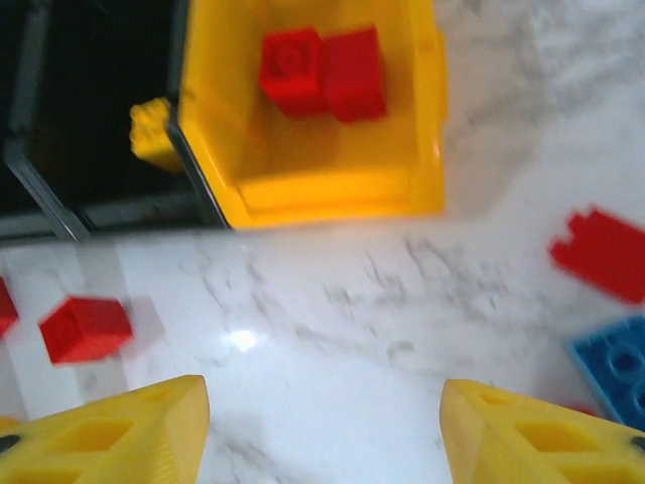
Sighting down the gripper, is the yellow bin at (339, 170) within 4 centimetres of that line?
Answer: Yes.
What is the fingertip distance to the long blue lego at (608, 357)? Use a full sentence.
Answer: The straight-line distance between the gripper tips and the long blue lego at (608, 357) is 14.0 centimetres.
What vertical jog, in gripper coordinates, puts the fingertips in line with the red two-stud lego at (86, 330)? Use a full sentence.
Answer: The up/down offset of the red two-stud lego at (86, 330) from the tool axis, in the gripper frame, is 7.6 centimetres down.
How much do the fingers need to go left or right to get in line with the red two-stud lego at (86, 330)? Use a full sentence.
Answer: Laterally, the red two-stud lego at (86, 330) lies away from the gripper tips by 14.7 centimetres to the left.
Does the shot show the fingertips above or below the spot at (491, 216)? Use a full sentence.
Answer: The fingertips appear below the spot at (491, 216) in the shot.
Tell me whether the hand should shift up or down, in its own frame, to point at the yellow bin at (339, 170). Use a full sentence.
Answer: To aim directly at the yellow bin at (339, 170), the end effector must shift, in its own frame, up.
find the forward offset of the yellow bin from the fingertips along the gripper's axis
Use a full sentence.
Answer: Depth-wise, along the approach, the yellow bin lies in front of the fingers by 12.6 centimetres.
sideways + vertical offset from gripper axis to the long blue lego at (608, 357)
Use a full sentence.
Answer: Aligning the claw with the long blue lego at (608, 357) in the gripper's frame takes 11.9 centimetres to the right and 4.0 centimetres down.
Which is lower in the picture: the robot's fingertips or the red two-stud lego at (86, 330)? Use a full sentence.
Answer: In the picture, the robot's fingertips appear lower than the red two-stud lego at (86, 330).
